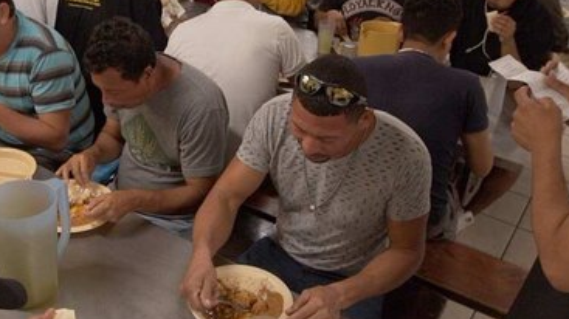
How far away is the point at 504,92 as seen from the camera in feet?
11.1

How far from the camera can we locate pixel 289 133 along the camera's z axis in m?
2.11

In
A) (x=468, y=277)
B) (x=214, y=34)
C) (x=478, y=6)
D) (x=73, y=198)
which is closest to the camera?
(x=73, y=198)

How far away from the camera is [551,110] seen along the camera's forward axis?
176cm

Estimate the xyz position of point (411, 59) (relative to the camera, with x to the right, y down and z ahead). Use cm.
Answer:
(47, -39, 261)

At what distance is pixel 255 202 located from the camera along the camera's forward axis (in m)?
2.69

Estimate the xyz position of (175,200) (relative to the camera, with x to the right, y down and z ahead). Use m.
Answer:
(-0.39, 0.14, 2.24)

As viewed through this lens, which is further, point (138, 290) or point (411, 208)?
point (411, 208)

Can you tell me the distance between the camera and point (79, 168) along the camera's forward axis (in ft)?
7.08

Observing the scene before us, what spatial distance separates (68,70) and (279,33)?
100cm

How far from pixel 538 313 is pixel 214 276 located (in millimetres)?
800

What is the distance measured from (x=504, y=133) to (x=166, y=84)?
1.67 m

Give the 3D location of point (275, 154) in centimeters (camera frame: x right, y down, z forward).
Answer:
(-4, -2, 215)

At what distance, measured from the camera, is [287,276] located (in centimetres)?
230

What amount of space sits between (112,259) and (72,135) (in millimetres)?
1061

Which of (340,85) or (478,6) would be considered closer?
(340,85)

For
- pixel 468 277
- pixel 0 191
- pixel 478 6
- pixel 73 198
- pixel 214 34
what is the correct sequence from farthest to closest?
pixel 478 6, pixel 214 34, pixel 468 277, pixel 73 198, pixel 0 191

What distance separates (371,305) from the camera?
2365 millimetres

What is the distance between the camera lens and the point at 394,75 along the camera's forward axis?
2598 millimetres

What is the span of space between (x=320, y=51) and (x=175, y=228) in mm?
1640

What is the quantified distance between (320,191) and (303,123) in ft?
1.14

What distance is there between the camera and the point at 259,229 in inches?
105

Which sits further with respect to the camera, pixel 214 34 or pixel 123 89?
pixel 214 34
